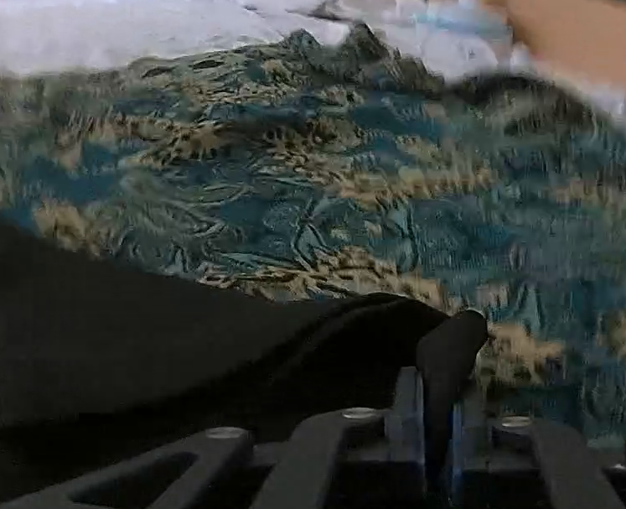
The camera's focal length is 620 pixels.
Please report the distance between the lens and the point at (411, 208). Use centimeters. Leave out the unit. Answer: 30.1
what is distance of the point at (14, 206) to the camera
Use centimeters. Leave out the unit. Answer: 29.2
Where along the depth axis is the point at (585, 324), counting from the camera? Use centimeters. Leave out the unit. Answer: 21.7
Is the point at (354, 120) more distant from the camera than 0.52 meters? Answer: No.
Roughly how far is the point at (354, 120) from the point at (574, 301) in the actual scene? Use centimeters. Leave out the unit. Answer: 22.4
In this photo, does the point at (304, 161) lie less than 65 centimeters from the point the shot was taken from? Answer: Yes.
